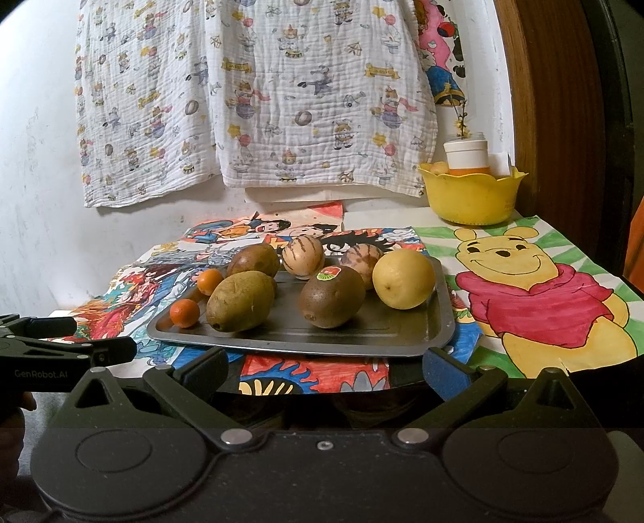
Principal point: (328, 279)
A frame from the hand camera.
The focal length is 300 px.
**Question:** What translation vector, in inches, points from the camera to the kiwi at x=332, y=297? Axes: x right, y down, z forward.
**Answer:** (0.2, 0.6, 9.6)

